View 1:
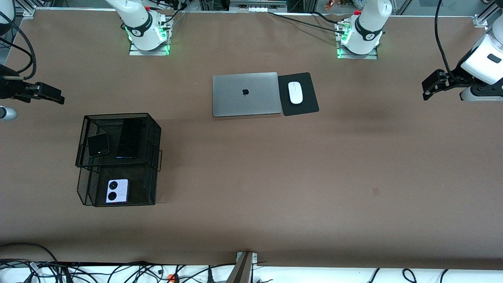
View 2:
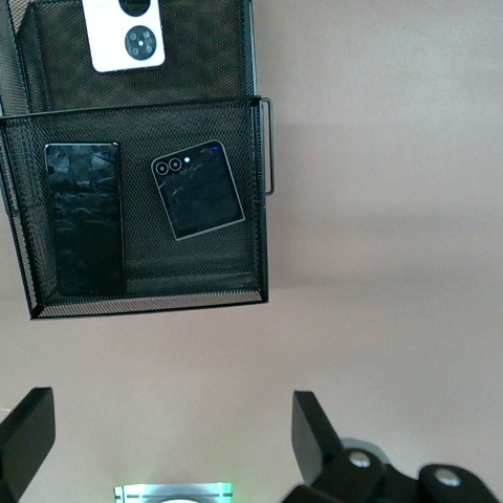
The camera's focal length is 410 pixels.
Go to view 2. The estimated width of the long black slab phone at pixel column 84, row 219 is 2.8 inches.
